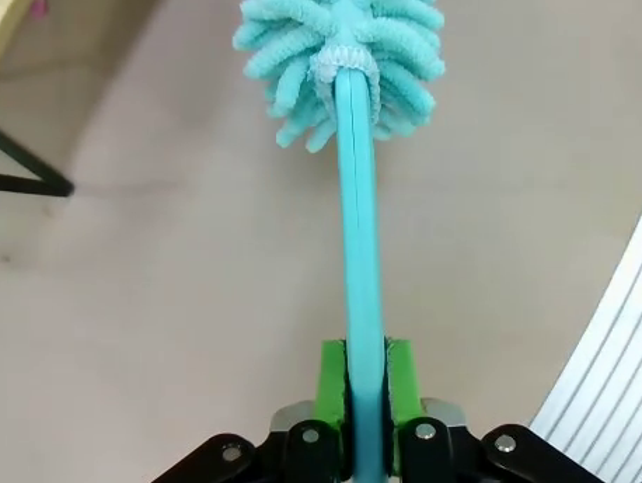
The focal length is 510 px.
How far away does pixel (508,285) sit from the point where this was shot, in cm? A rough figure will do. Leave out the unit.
35

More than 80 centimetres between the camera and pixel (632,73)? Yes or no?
No.

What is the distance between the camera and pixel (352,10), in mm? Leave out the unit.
134

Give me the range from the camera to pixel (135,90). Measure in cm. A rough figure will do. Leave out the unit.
36

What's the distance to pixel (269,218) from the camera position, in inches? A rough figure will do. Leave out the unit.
14

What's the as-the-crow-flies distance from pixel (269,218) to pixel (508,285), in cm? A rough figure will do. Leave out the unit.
18

